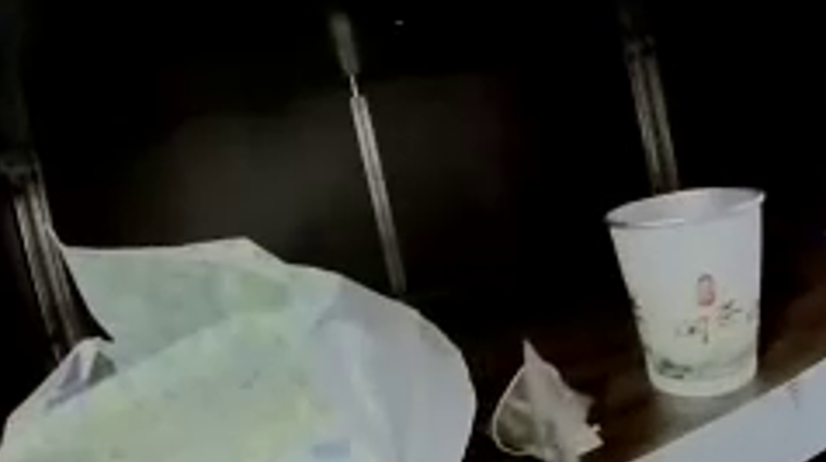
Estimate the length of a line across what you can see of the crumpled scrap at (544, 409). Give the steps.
Real span ≈ 4.1 cm
Edges: (506, 391), (597, 434)
Apparent span = √((597 - 506)² + (434 - 391)²) = 101 px
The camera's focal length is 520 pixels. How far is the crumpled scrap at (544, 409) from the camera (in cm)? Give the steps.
Depth = focal length · real span / apparent span = 520 · 4.1 / 101 = 21.1 cm
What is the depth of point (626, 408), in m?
0.214
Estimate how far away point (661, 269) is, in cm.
20.4
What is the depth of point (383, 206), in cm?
49.1
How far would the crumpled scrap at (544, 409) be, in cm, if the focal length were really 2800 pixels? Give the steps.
Depth = focal length · real span / apparent span = 2800 · 4.1 / 101 = 113.7 cm
